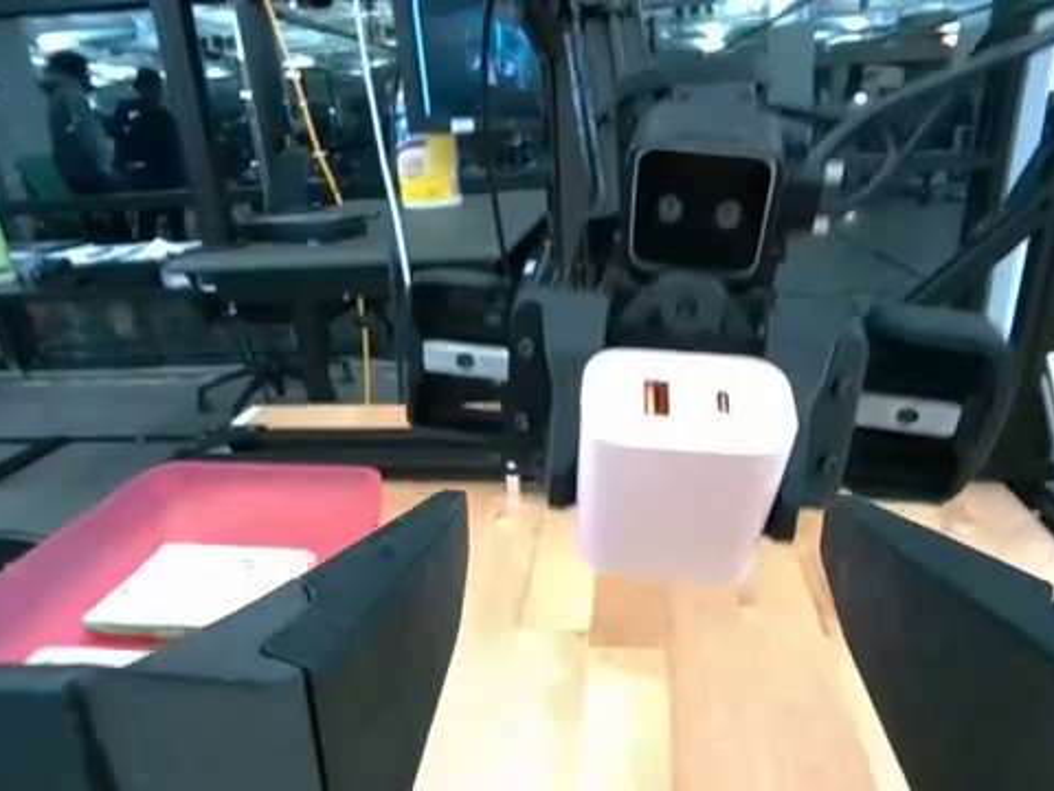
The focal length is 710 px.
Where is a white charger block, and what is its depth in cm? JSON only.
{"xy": [688, 431], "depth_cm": 13.6}
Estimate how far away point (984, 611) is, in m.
0.068
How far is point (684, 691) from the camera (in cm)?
39.1
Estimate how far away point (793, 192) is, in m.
0.224
